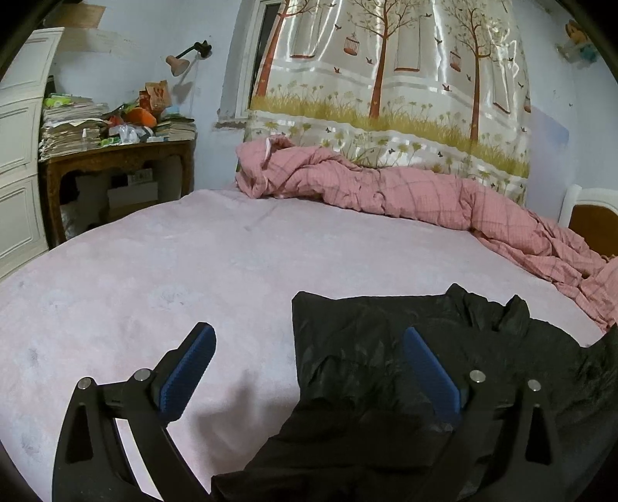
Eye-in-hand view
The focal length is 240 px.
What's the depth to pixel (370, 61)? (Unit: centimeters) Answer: It's 86.7 centimeters away.
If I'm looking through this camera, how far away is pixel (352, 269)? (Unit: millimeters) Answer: Estimated at 420 millimeters.
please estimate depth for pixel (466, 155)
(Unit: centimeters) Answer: Pixel (466, 155) sits about 86.6 centimeters away.
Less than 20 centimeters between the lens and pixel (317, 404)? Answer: Yes
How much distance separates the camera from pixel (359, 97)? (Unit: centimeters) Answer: About 95.5 centimeters from the camera.
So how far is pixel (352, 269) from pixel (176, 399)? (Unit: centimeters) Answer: Approximately 37.8 centimeters.
